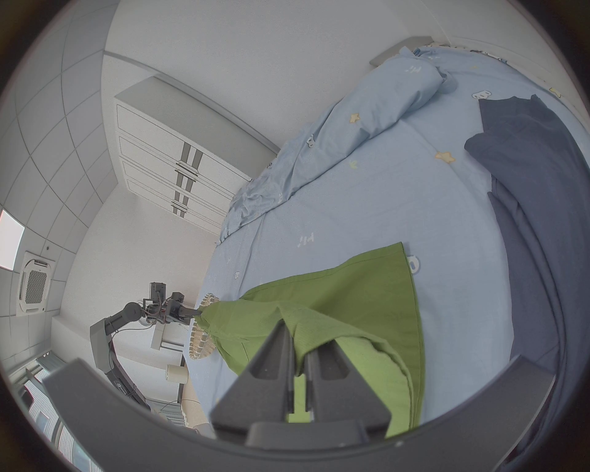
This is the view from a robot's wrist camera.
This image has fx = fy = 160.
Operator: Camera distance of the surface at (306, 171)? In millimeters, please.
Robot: 501 millimeters.
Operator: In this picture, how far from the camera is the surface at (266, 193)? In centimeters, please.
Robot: 67.4 centimeters.
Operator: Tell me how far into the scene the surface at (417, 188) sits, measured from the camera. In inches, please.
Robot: 8.4 inches.
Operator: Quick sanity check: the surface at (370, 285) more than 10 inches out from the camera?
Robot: No.
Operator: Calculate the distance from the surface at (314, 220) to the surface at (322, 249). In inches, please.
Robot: 3.8 inches.
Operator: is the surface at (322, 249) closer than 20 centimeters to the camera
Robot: No.
